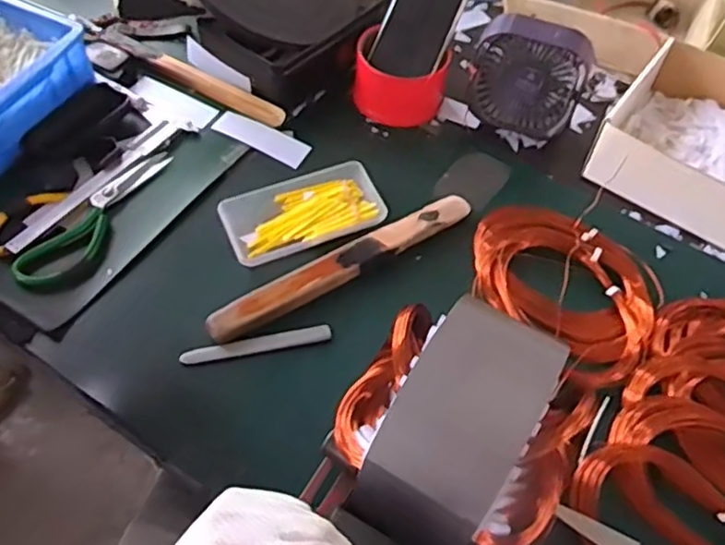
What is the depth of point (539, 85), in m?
0.688
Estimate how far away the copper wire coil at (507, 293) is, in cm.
62.2
